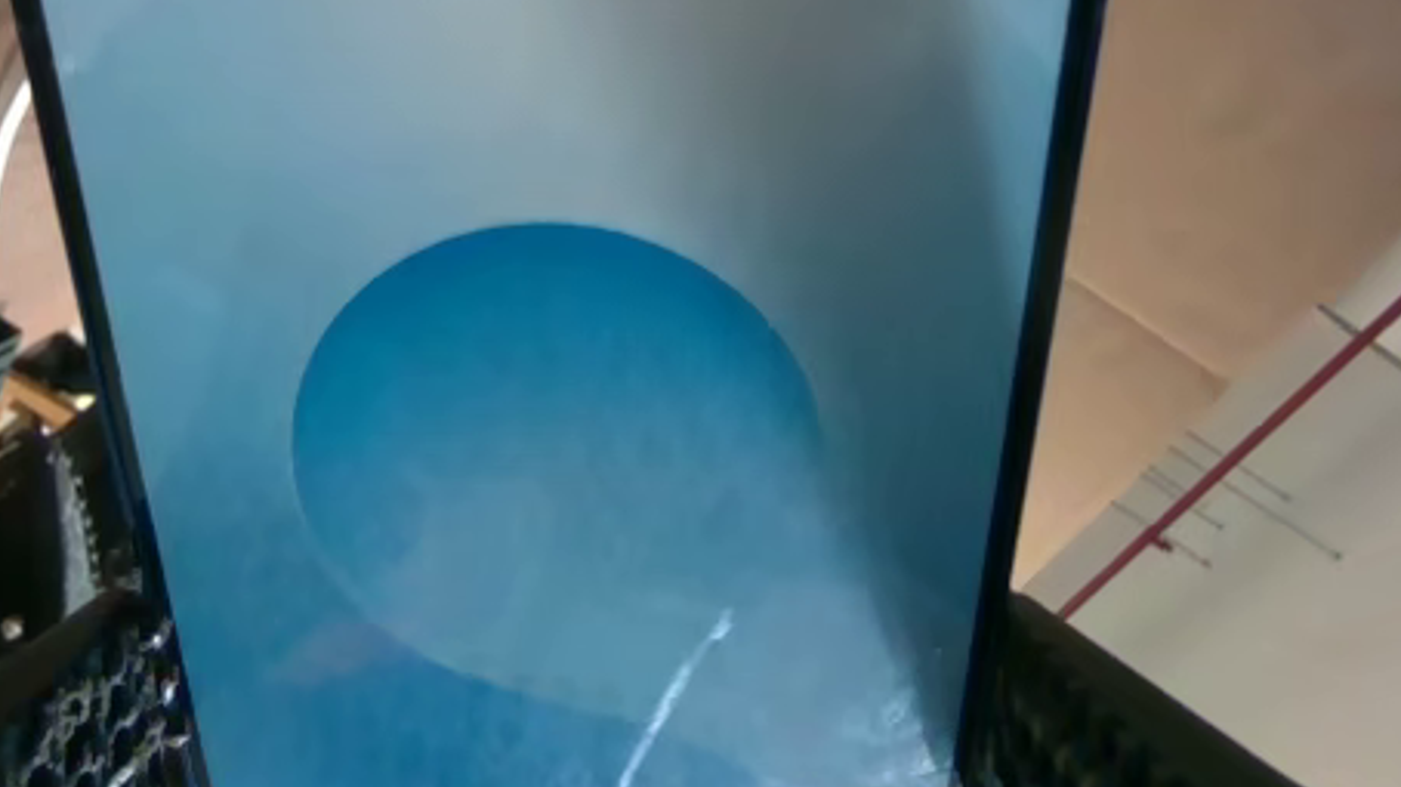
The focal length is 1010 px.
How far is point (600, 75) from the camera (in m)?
0.073
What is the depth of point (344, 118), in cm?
7.5
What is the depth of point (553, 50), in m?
0.073
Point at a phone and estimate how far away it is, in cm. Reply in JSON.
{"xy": [560, 106], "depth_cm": 7.4}
